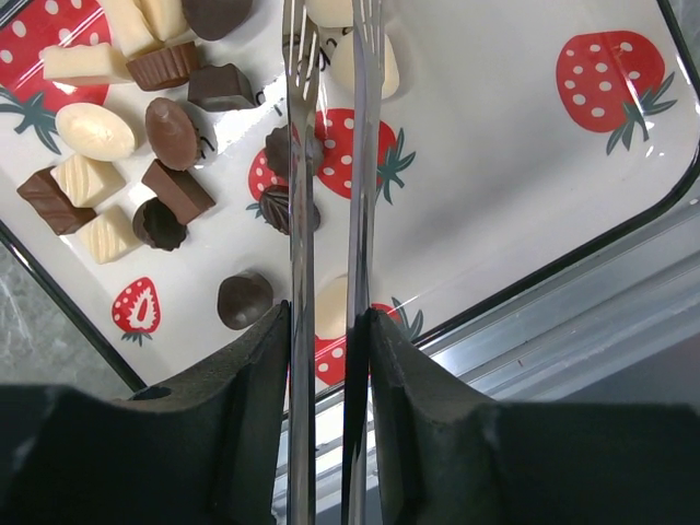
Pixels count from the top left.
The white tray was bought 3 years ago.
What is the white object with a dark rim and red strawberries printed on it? A tray
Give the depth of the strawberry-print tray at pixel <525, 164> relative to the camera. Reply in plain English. In camera coordinates, the strawberry-print tray at pixel <525, 164> has a depth of 23.0 centimetres.
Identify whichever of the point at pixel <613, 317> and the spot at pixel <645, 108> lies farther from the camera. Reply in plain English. Between the point at pixel <613, 317> and the spot at pixel <645, 108>, the one lying at greater depth is the point at pixel <613, 317>.
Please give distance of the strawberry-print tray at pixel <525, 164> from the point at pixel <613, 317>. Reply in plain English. The strawberry-print tray at pixel <525, 164> and the point at pixel <613, 317> are 11.1 centimetres apart.
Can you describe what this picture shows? A black gripper holds two metal forks over a white tray with a red fruit pattern, on which brown and cream chocolates are scattered.
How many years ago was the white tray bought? The white tray was bought 3 years ago.
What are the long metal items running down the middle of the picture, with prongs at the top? Two forks
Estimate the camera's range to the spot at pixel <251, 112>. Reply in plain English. The distance from the camera to the spot at pixel <251, 112> is 23.0 centimetres.
